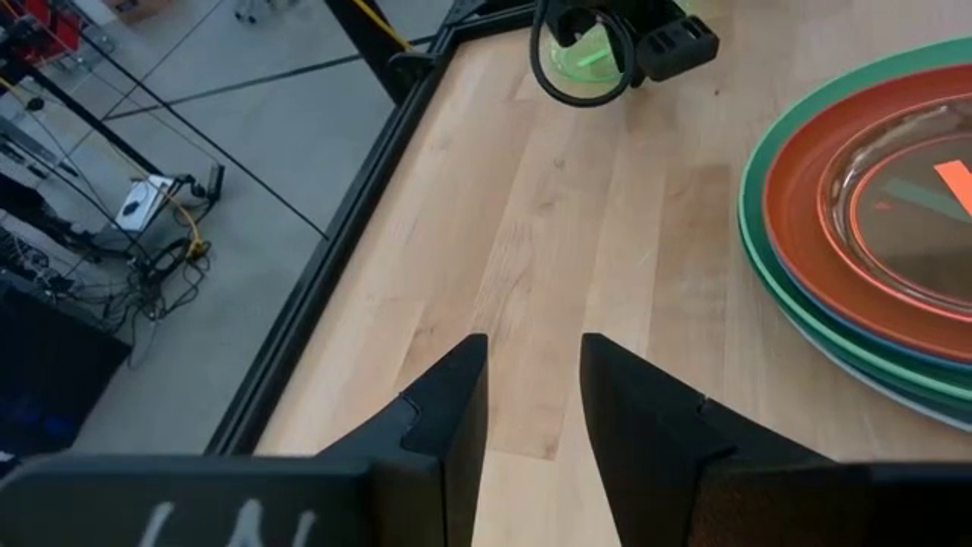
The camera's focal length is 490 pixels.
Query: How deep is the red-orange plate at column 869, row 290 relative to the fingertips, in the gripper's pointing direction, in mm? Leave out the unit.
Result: 129
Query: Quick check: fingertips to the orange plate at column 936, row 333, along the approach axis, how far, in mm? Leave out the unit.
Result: 97
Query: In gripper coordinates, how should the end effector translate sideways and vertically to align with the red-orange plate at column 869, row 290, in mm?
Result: 178 right, 33 down
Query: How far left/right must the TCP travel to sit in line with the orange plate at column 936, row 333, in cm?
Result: 18.6 right
